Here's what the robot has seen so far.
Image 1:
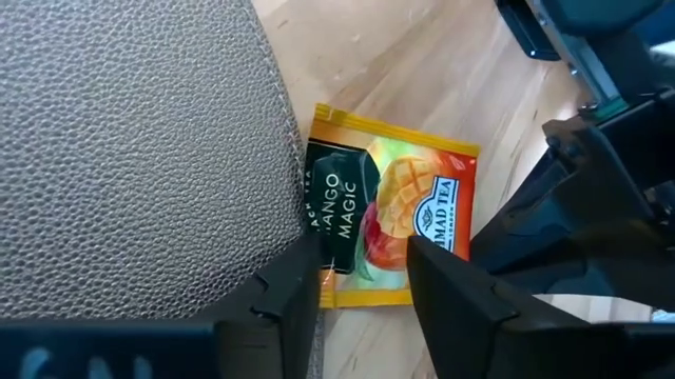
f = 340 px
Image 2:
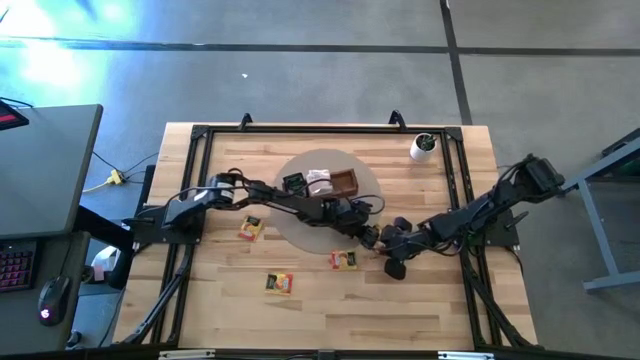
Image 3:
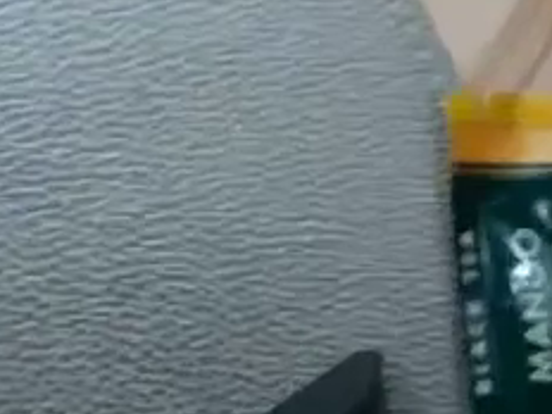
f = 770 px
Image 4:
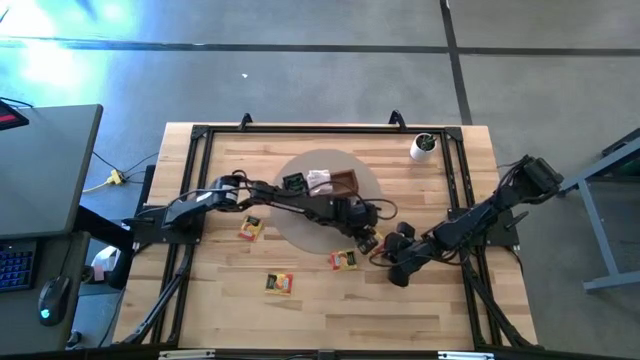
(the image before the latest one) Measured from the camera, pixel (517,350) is 10.9 cm away.
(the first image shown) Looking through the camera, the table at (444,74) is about 16.6 cm away.
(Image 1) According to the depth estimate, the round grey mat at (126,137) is 8.2 cm from the camera.
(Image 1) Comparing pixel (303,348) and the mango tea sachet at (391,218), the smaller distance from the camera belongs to pixel (303,348).
